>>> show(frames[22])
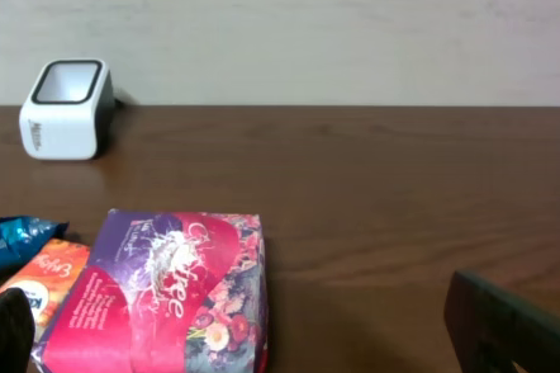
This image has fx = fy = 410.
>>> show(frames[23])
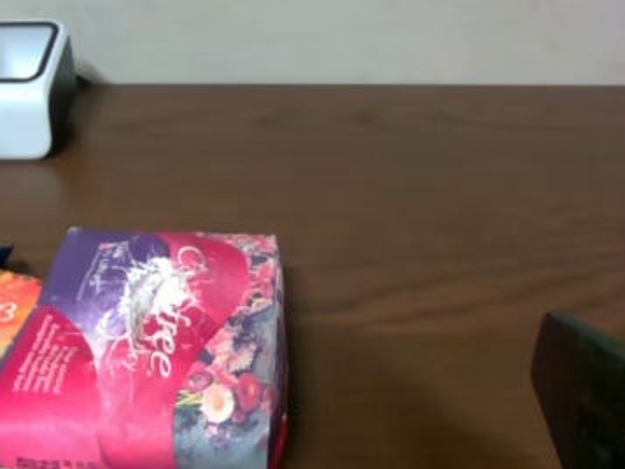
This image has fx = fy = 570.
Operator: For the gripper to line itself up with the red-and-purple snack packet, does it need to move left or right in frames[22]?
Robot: left
